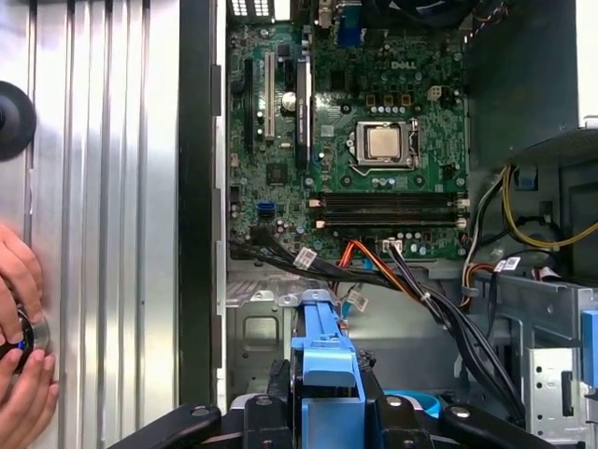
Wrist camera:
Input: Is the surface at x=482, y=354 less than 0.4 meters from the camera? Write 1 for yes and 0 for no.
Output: 1
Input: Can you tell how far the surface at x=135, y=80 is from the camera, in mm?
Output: 393 millimeters
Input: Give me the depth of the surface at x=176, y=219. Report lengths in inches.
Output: 15.2 inches
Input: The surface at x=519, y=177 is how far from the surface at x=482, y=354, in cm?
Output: 19.2 centimeters
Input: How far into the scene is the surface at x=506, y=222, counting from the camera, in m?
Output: 0.356 meters
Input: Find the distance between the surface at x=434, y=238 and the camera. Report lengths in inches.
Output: 14.9 inches
